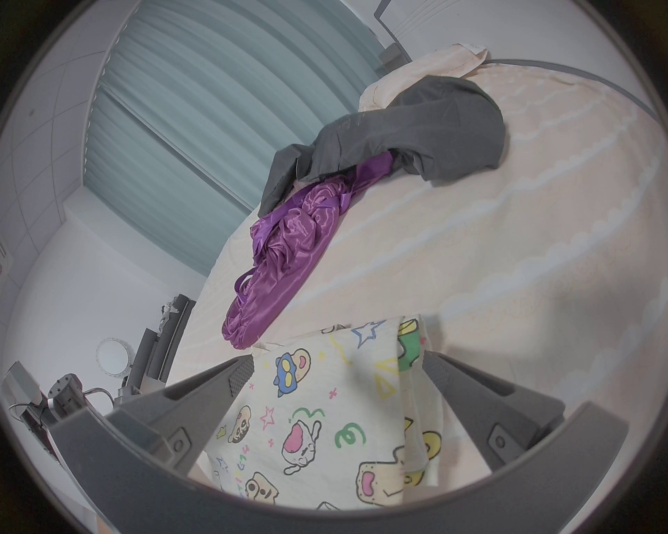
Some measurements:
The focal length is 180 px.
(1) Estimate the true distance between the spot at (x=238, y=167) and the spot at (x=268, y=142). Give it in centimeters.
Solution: They're about 36 cm apart.
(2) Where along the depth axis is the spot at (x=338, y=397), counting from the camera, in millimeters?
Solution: Somewhere near 101 mm.
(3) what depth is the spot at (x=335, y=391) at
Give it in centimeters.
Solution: That's 10 cm.
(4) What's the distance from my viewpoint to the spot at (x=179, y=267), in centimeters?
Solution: Close to 215 cm.
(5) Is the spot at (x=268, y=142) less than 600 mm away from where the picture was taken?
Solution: Nope.
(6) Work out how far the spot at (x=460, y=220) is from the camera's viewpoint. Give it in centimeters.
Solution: I'd estimate 14 cm.
